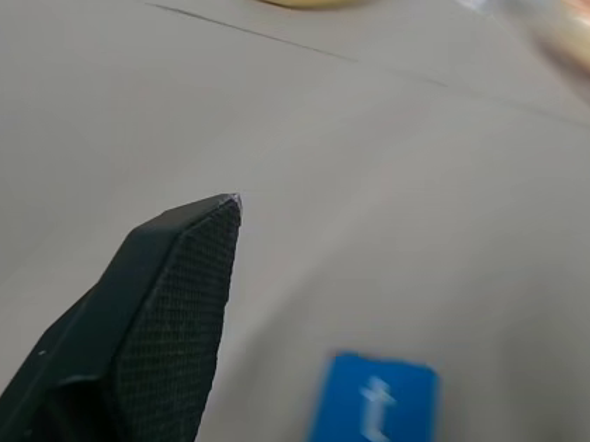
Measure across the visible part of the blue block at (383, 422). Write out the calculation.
True size ≈ 3.0 cm
Edge pixels: (318, 409), (433, 432)
Apparent size = √((433 - 318)² + (432 - 409)²) = 117 px
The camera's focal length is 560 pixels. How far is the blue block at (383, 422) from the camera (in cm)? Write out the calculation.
Distance = focal length · true size / apparent size = 560 · 3.0 / 117 = 14.4 cm
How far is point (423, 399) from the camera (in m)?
0.14
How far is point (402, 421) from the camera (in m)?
0.14
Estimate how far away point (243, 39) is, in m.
0.30
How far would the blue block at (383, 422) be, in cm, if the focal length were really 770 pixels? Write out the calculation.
Distance = focal length · true size / apparent size = 770 · 3.0 / 117 = 19.7 cm
